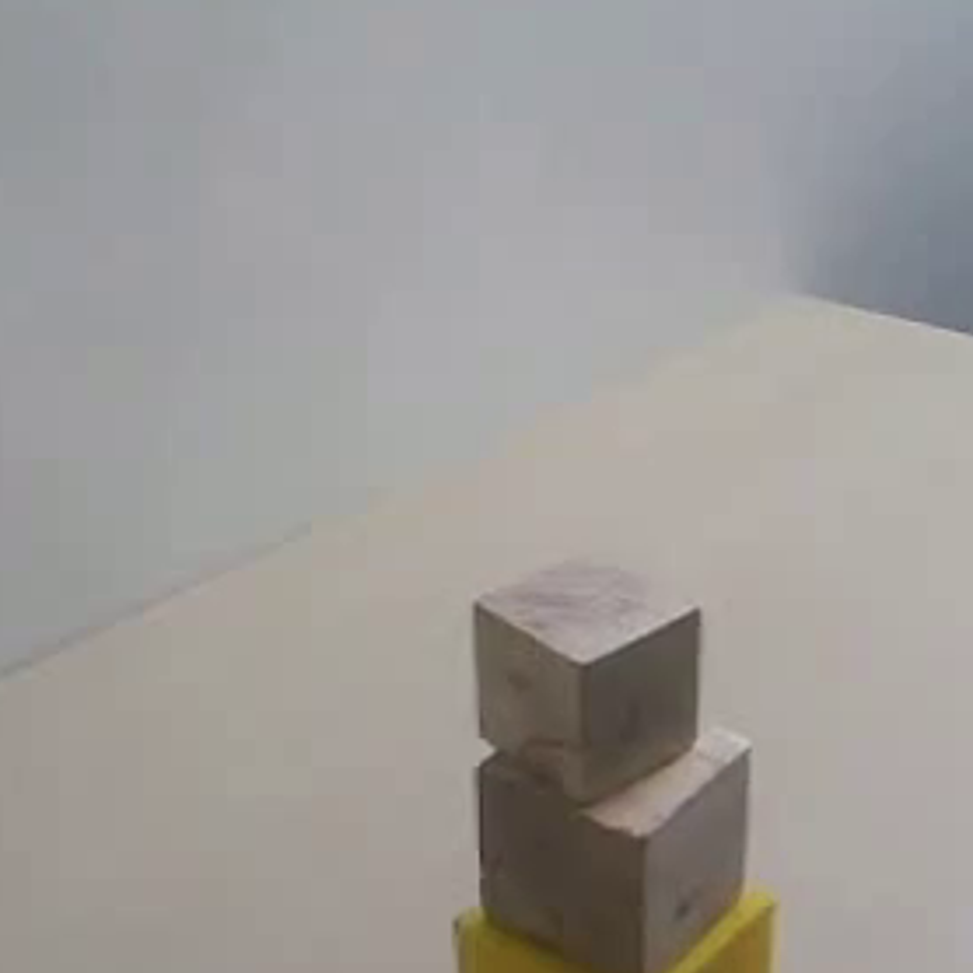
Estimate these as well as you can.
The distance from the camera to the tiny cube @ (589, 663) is thirty-eight centimetres.
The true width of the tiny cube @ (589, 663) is five centimetres.
